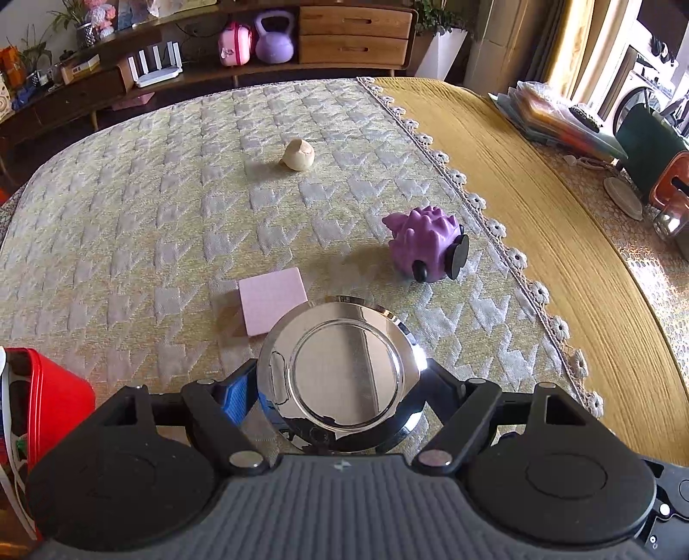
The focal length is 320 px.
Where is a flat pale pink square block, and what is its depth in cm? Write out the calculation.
Pixel: (271, 299)
Endpoints: (242, 309), (306, 293)
Span in pixels = √((306 − 242)² + (309 − 293)²) = 66 px
Real span ≈ 4.2 cm
Depth = focal length × real span / span in pixels = 320 × 4.2 / 66 = 20.4 cm
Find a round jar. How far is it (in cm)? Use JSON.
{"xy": [344, 370], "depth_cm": 12.3}
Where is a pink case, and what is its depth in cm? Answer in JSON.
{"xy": [235, 43], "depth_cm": 106.2}
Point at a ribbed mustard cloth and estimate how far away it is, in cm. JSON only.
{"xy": [559, 215], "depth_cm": 29.1}
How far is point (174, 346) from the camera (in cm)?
19.2
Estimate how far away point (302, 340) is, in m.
0.128
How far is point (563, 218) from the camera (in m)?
0.290
